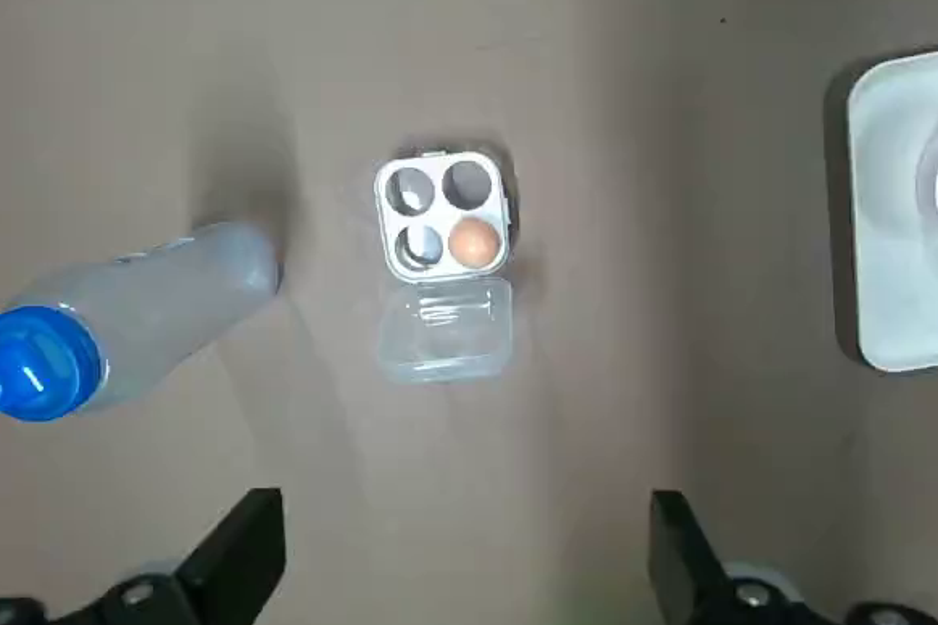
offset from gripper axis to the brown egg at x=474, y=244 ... left: 2 centimetres / up: 5 centimetres
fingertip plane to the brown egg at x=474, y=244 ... 35 centimetres
